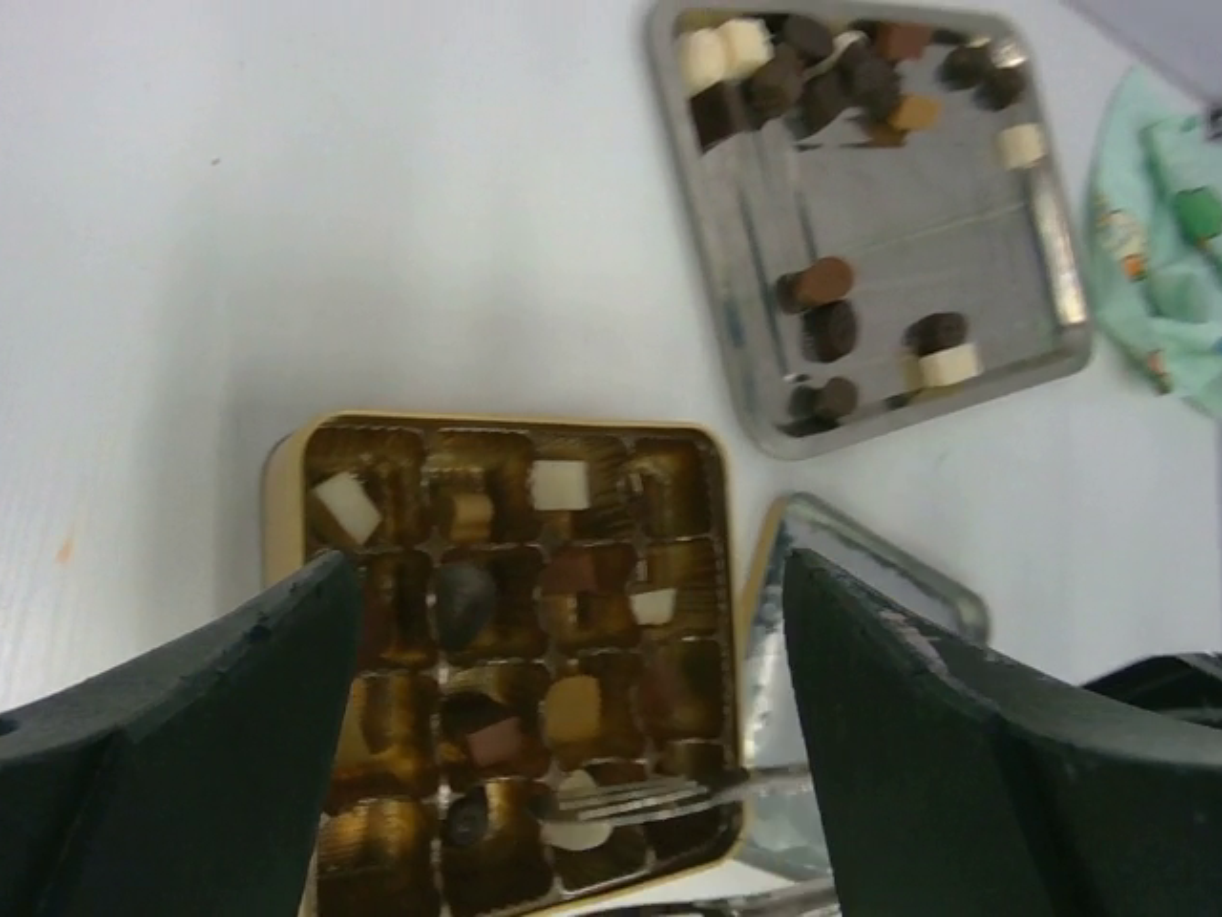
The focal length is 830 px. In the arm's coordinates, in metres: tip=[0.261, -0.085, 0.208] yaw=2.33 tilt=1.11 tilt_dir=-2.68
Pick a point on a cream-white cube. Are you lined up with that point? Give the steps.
Cream-white cube: pixel (338, 491)
Spot straight below the gripper: (319, 578)
Offset right in the image ≈ -0.002 m
Offset up in the image ≈ 0.030 m
Image right, in the arm's axes = (cos(yaw), sin(yaw)) = (cos(2.33), sin(2.33)) = (-0.688, 0.725)
Image up, in the arm's axes = (-sin(yaw), cos(yaw)) = (-0.725, -0.688)
Move = offset right * image right + offset up * image up = -0.002 * (-0.688, 0.725) + 0.030 * (-0.725, -0.688) = (-0.020, -0.022) m
New position = tip + move = (0.261, -0.085) + (-0.020, -0.022) = (0.241, -0.107) m
Length of the move = sqrt((-0.020)^2 + (-0.022)^2) = 0.030 m
Lined up (within 0.02 m)? 0.030 >= 0.02, so no
